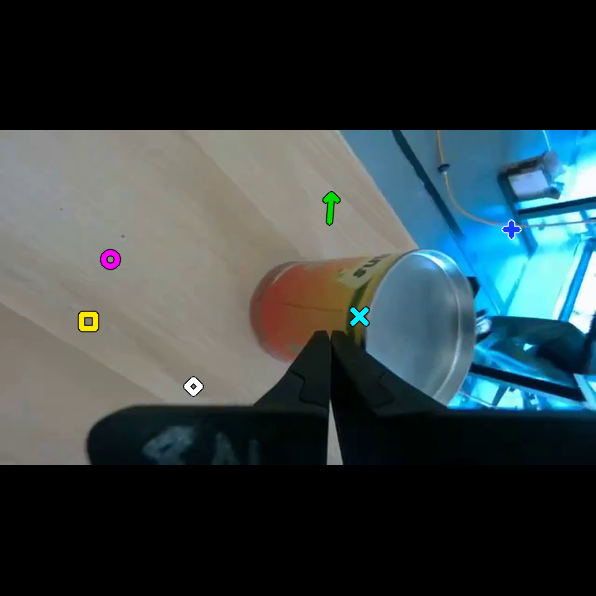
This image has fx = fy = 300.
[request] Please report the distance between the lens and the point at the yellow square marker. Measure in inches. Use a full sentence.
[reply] The camera is 5.8 in from the point at the yellow square marker.
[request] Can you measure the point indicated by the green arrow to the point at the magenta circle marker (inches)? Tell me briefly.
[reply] Best guess: 5.7 in.
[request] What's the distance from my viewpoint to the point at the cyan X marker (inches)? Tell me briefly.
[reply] The depth is 4.6 in.
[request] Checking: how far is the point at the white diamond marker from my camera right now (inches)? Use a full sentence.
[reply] The camera is 6.8 in from the point at the white diamond marker.
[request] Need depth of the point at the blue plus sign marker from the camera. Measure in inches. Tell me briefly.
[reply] Close to 90.9 in.
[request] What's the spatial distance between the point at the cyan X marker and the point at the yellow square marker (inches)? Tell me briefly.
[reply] Straight line: 5.1 in.
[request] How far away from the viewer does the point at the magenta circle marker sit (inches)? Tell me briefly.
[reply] I'd estimate 5.9 in.
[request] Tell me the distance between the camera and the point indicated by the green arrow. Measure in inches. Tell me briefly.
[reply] About 8.5 in.
